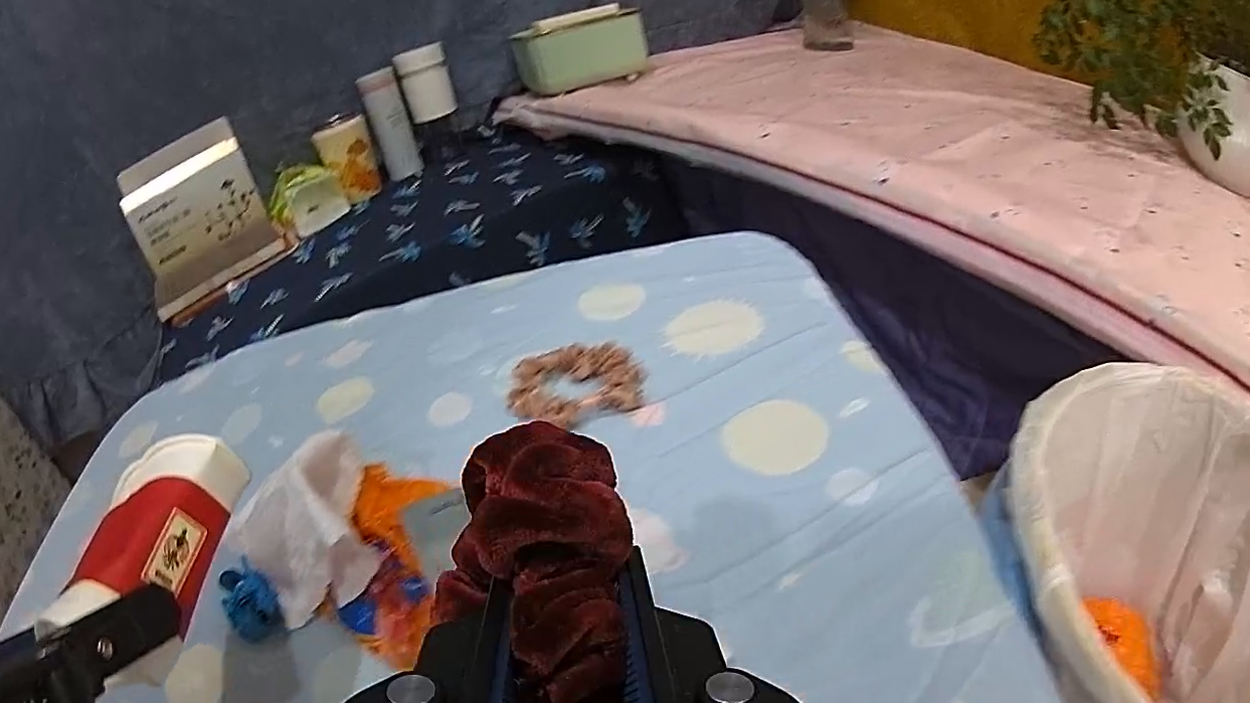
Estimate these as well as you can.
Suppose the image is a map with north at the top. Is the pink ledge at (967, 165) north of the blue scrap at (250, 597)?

yes

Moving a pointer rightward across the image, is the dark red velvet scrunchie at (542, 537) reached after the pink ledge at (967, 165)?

no

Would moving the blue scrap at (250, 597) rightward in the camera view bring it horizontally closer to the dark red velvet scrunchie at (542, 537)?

yes

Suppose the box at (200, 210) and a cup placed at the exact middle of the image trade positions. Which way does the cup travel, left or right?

left

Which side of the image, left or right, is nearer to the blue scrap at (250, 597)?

left

